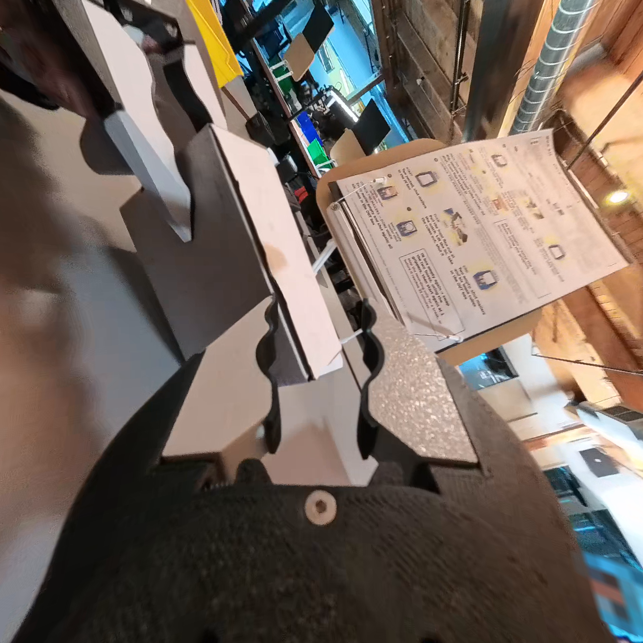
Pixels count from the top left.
[request] What's the camera's distance to the point at column 398, row 375? (in inches) Tell me briefly.
[reply] Around 3.3 inches.
[request] Depth estimate for the point at column 408, row 415, please. (in inches) Tell me briefly.
[reply] Depth: 2.8 inches.
[request] So how far is the point at column 398, row 375 from the point at column 408, row 415? (in inches) Tell me briefly.
[reply] Somewhere around 0.6 inches.
[request] depth check: the point at column 514, row 131 beyond the point at column 61, row 545? True or false?
[reply] true
[request] depth from camera for the point at column 401, row 409
(in inches) Tell me briefly.
[reply] Roughly 2.9 inches.
[request] The point at column 400, row 255 closer than 6.8 inches to the lens? True or false?
[reply] false
[request] What's the camera's distance to the point at column 22, row 35? (in inches) Tell me briefly.
[reply] 5.1 inches.
